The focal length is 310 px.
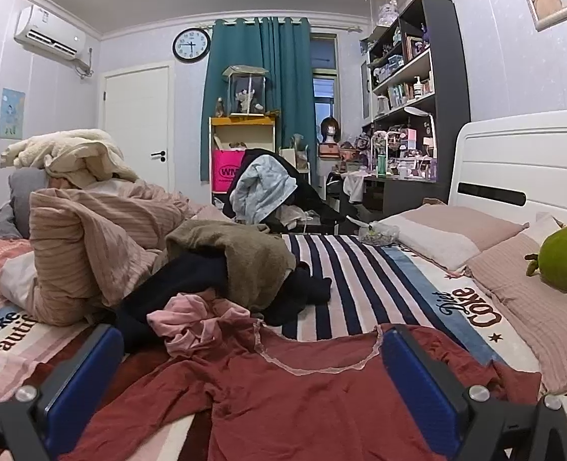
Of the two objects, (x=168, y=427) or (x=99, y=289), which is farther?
(x=99, y=289)

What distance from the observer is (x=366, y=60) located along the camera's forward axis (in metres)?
2.68

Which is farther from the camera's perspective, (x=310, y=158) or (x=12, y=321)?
(x=310, y=158)

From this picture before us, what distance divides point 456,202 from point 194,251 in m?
1.46

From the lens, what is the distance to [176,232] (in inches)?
24.74

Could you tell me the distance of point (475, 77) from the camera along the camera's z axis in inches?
55.14

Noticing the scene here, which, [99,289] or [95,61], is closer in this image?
[99,289]

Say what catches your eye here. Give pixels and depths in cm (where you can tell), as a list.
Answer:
- bed (360, 270): 100.6 cm
- crumpled pink garment (194, 318): 49.8 cm
- pillow (526, 295)
- striped beige duvet (93, 245): 48.0 cm

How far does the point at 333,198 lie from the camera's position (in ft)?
9.41

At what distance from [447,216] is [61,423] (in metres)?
1.46

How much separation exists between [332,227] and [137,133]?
2395 millimetres

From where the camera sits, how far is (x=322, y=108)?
10.220 feet

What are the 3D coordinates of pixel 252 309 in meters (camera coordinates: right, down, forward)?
(-0.064, 0.166, 0.638)

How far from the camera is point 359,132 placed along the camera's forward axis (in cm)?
308.2

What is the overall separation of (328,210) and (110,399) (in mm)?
1970

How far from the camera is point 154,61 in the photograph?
286.0cm

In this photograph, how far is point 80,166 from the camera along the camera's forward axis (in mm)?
892

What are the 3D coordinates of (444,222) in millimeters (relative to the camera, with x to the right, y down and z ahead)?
(695, -38, 1202)
